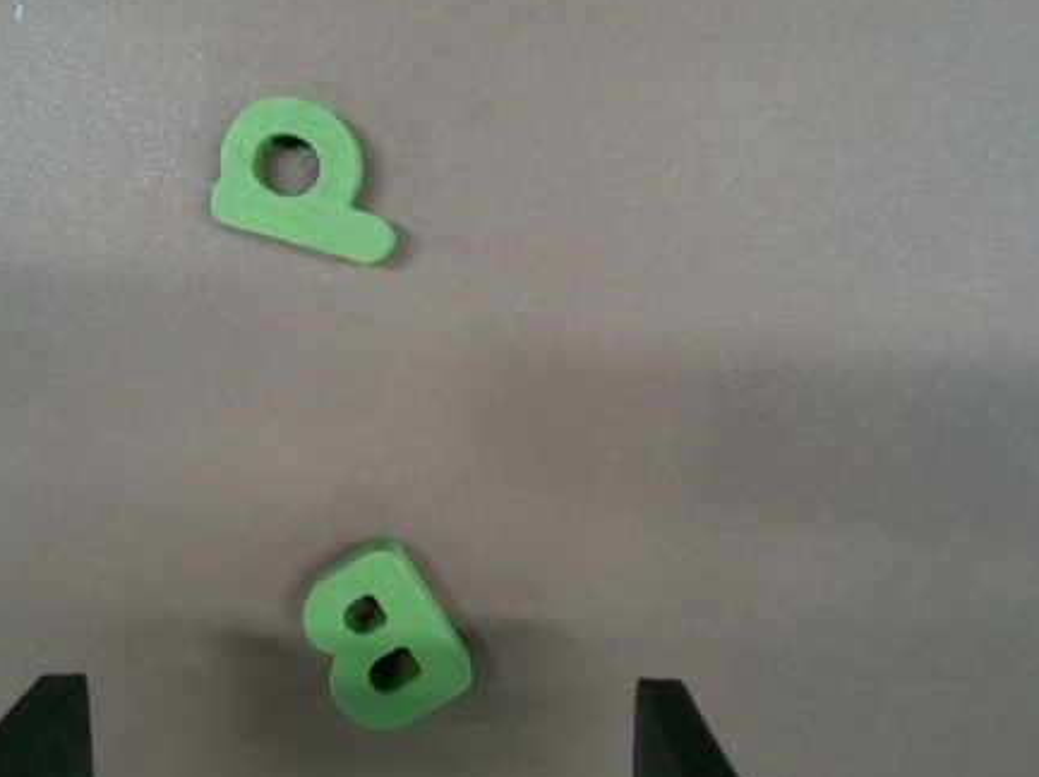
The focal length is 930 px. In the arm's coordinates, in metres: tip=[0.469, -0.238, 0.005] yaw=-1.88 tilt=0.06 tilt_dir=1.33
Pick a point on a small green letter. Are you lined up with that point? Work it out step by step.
Small green letter: at (399, 655)
Where the gripper would land: (366, 714)
Gap right in the image ~ 0.006 m
Gap up in the image ~ 0.008 m
Image right, in the arm's axes = (cos(yaw), sin(yaw)) = (cos(-1.88), sin(-1.88)) = (-0.304, -0.953)
Image up, in the arm's axes = (-sin(yaw), cos(yaw)) = (0.953, -0.304)
Move = gap right * image right + gap up * image up = 0.006 * (-0.304, -0.953) + 0.008 * (0.953, -0.304) = (0.006, -0.008) m
New position = tip + move = (0.469, -0.238) + (0.006, -0.008) = (0.475, -0.246) m
Length of the move = sqrt(0.006**2 + (-0.008)**2) = 0.010 m
Lined up (within 0.02 m)? 0.010 < 0.02, so yes
